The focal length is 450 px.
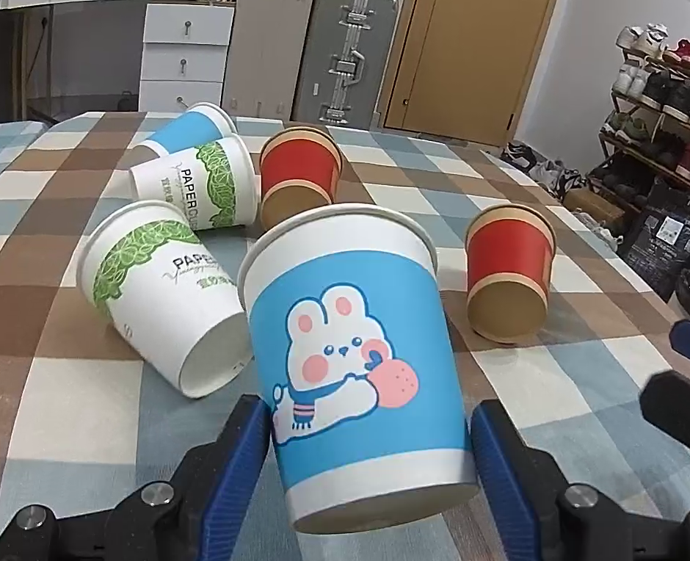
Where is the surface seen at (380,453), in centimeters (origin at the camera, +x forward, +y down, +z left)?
(10.7, 4.3, -0.9)

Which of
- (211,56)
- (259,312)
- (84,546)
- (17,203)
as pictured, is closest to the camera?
(84,546)

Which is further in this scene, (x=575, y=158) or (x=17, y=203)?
(x=575, y=158)

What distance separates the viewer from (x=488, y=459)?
0.10m

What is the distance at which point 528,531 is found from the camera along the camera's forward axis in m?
0.07

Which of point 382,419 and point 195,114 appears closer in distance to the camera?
point 382,419

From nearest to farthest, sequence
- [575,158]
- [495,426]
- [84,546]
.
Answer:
[84,546] → [495,426] → [575,158]

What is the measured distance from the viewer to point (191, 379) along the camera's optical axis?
0.22 m

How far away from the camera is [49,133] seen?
528mm

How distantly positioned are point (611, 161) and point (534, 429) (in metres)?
2.32

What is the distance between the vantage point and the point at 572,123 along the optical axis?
8.251ft

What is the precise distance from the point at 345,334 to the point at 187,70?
208.3 cm

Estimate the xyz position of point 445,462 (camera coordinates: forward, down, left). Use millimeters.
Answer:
(106, 46, -25)

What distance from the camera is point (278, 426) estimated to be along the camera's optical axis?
0.12 metres

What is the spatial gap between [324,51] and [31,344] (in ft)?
6.59

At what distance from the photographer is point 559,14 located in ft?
8.15

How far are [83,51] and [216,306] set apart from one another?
99.75 inches

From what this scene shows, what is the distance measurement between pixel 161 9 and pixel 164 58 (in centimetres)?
23.3

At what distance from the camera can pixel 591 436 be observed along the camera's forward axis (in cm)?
26.3

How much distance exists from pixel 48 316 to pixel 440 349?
0.863ft

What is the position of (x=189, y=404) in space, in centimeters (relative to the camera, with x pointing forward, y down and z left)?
(23.2, 6.8, 8.7)

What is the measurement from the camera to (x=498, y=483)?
0.09 meters

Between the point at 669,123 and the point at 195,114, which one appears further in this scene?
the point at 669,123
